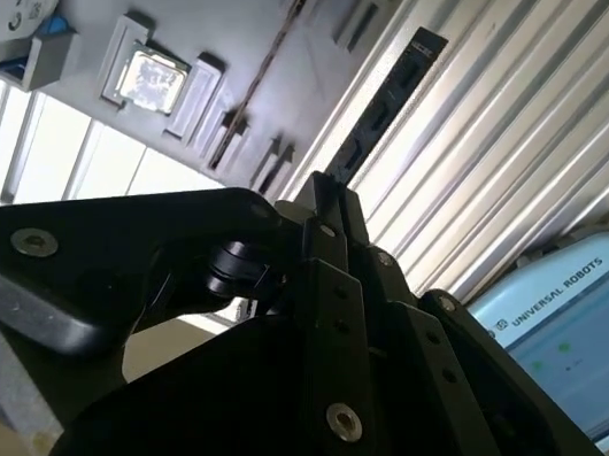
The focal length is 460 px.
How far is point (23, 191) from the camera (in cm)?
33.1
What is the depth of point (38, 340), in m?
0.066
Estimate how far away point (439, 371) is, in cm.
7.9
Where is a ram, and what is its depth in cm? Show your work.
Location: (388, 109)
Edges: (336, 177), (434, 33)
Size in the image = √((434 - 336)² + (177 - 33)²) = 174 px
Physical size ≈ 5.5 cm
Depth = focal length × physical size / size in the image = 460 × 5.5 / 174 = 14.5 cm
